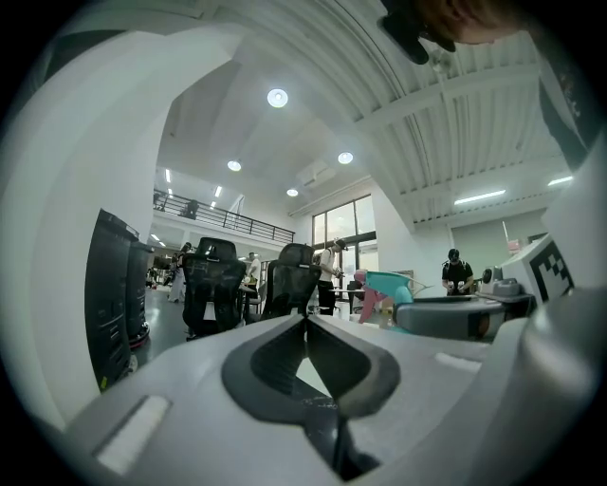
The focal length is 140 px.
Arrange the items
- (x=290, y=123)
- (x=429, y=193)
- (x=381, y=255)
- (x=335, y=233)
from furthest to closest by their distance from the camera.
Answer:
1. (x=335, y=233)
2. (x=381, y=255)
3. (x=290, y=123)
4. (x=429, y=193)

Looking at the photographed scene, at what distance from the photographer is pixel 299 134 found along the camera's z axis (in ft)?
12.438

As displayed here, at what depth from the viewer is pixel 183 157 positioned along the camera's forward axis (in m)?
4.114

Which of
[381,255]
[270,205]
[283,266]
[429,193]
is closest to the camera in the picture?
[283,266]

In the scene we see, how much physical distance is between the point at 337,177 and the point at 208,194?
5653 millimetres

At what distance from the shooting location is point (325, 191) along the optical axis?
6.061 meters

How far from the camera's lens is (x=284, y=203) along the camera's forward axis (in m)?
7.239

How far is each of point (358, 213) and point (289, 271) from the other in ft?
17.054

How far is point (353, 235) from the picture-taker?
552.4 centimetres

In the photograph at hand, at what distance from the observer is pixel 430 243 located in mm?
3370

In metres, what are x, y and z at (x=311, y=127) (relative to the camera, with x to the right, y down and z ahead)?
(0.193, -3.384, 3.510)

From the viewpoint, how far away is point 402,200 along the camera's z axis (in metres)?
2.550

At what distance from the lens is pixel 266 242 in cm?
614.2

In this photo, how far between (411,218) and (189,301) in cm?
463.7

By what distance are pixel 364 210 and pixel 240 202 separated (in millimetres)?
5505

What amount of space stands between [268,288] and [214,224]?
16.911ft

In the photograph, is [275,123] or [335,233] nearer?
[275,123]

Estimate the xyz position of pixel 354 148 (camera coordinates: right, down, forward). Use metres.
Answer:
(0.579, -1.119, 1.457)

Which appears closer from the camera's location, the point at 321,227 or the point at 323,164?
the point at 323,164

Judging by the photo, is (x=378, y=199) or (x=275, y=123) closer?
(x=275, y=123)

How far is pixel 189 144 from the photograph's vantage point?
12.377ft

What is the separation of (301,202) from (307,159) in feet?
8.370

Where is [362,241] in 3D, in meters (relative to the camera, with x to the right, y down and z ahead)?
(2.207, -0.077, 5.249)
